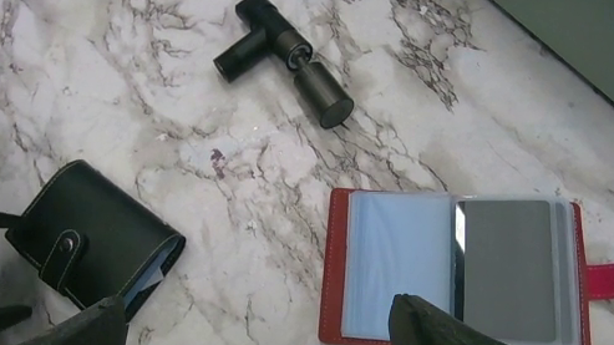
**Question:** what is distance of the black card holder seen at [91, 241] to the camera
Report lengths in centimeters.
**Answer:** It's roughly 32.0 cm from the lens.

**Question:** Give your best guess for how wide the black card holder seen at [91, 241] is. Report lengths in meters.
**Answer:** Best guess: 0.105 m.

